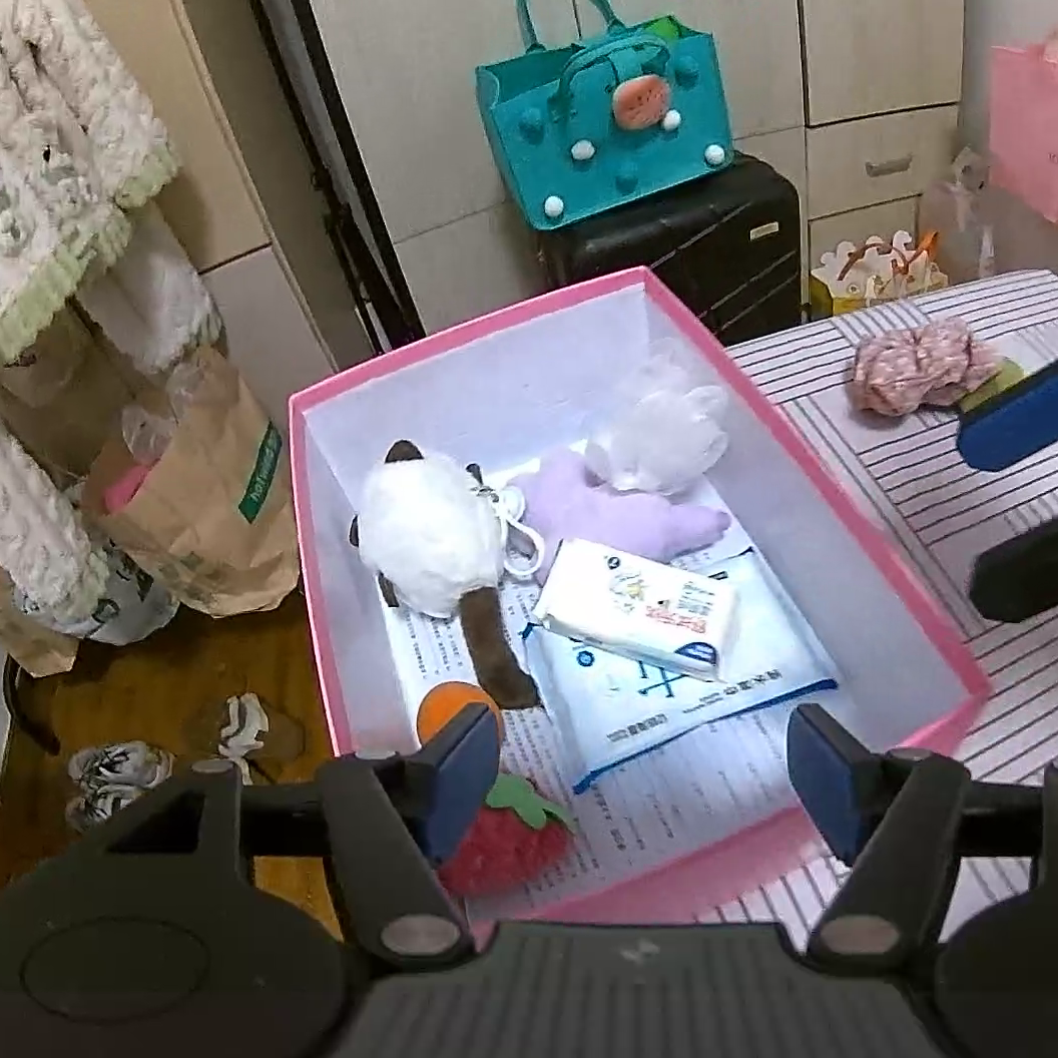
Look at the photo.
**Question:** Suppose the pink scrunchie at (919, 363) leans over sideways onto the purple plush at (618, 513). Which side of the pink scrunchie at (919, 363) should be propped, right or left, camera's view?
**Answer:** left

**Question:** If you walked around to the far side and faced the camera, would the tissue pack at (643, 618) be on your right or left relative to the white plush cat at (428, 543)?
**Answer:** left

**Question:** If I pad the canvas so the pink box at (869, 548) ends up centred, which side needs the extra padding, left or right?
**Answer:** right

